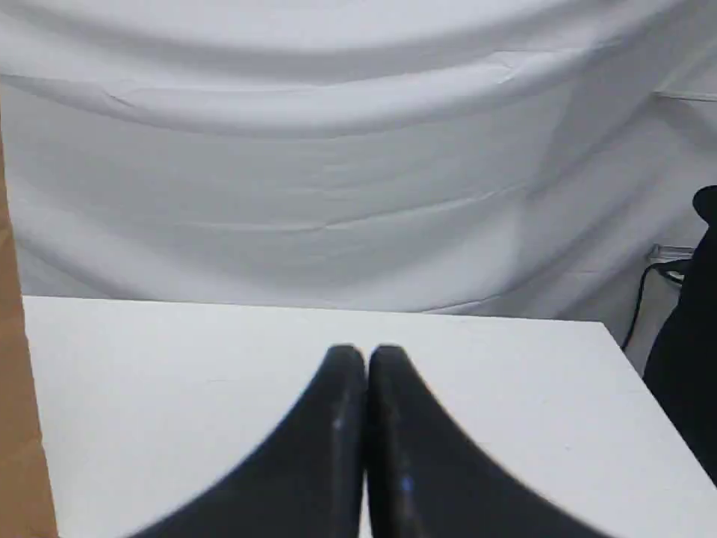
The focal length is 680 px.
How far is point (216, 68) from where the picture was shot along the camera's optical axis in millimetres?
1030

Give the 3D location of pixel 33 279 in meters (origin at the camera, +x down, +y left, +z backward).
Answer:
(0.017, 0.575, -1.224)

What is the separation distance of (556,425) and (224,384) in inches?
10.53

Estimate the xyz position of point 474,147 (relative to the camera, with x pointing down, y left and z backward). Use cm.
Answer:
(-20.3, -19.4, -112.4)

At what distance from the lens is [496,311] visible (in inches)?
52.41

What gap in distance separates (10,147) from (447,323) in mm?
809

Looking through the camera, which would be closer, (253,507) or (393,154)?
(253,507)

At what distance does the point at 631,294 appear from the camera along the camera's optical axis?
134.4 cm

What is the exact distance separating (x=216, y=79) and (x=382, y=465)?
40.40 inches

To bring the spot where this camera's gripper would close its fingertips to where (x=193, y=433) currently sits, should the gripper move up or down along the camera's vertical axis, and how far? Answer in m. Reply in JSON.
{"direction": "down", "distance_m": 0.098}

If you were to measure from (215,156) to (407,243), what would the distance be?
37.3 centimetres

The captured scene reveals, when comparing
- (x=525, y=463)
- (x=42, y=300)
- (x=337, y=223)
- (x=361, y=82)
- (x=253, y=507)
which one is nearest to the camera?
(x=253, y=507)

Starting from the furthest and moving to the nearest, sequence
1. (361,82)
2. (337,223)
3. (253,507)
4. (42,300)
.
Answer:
(337,223), (361,82), (42,300), (253,507)

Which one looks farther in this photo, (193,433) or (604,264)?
(604,264)

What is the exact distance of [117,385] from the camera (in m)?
0.56

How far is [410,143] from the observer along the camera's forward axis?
110.7 cm

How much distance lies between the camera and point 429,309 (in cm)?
131.5

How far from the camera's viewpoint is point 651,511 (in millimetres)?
456

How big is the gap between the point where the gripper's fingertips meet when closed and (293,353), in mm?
502

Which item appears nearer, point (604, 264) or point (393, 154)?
point (393, 154)

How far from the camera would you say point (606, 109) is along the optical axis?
3.731ft

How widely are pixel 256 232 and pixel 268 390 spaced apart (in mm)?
659

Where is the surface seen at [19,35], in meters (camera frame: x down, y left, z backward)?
(-0.351, 0.508, -1.016)

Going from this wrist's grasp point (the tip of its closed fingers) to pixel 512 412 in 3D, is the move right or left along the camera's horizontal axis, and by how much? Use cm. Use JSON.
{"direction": "right", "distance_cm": 12.1}

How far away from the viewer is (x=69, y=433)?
0.51m

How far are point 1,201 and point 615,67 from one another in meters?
1.00

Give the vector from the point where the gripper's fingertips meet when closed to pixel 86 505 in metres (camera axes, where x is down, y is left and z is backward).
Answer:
(0.125, 0.172, -0.318)
